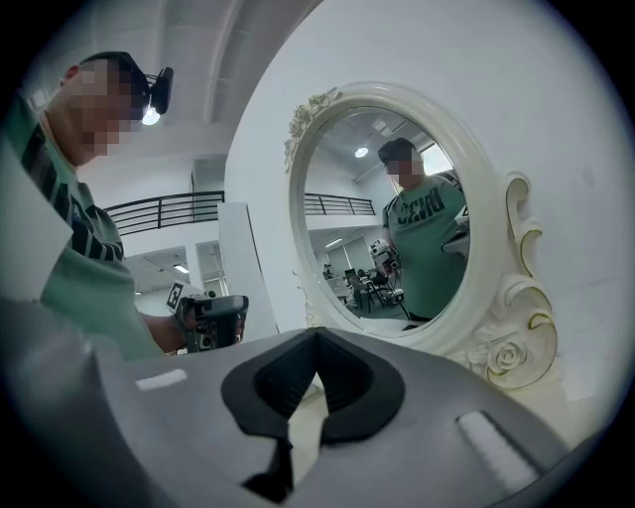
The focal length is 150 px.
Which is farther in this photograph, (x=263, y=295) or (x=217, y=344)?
(x=263, y=295)

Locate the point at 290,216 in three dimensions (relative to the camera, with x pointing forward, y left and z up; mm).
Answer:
(496, 93, 122)

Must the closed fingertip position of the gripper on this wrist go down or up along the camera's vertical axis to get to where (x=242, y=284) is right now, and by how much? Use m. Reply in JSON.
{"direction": "down", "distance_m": 0.179}

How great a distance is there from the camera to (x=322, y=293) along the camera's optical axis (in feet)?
1.51

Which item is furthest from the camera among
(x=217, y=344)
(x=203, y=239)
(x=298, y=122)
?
(x=203, y=239)

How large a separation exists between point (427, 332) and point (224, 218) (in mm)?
1325

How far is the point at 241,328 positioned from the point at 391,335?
0.32 meters

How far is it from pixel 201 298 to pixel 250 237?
38.32 inches

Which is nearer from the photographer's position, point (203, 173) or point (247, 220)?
point (247, 220)

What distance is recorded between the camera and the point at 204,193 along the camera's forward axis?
9.348 ft

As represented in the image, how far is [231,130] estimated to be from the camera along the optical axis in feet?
11.18

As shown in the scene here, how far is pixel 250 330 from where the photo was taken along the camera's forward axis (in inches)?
37.65

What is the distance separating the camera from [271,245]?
0.83 m

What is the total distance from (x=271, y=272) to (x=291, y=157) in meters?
0.69

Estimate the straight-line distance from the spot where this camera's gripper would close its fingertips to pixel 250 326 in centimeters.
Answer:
109.3

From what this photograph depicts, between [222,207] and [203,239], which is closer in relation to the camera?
[222,207]

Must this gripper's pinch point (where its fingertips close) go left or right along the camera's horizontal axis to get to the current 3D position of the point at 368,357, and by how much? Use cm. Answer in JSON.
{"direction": "right", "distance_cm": 3.3}

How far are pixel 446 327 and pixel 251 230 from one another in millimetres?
1252

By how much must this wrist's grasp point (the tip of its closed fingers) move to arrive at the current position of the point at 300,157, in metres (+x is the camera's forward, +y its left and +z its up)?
(0.306, 0.047, 0.346)

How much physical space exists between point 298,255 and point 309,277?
0.08m

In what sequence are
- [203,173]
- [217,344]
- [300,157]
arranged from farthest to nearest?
[203,173], [300,157], [217,344]

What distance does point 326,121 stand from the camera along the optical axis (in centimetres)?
30.3

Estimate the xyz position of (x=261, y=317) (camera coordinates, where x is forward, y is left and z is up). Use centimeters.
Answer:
(102.1, 41.7, -48.6)

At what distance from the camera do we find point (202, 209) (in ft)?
9.20

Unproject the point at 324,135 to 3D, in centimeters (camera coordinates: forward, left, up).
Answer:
(34.8, -2.0, 32.1)

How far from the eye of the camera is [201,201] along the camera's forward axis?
9.174 ft

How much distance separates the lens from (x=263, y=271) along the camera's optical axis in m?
1.09
